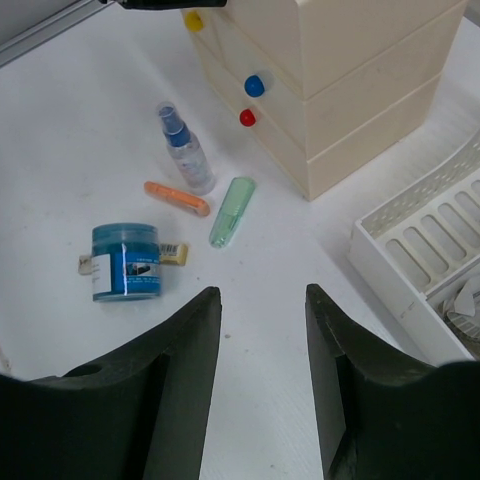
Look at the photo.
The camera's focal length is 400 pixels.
* **the small spray bottle physical width:** 30 mm
* **the orange marker z distance from camera:** 443 mm
* **the small spray bottle distance from viewpoint:** 382 mm
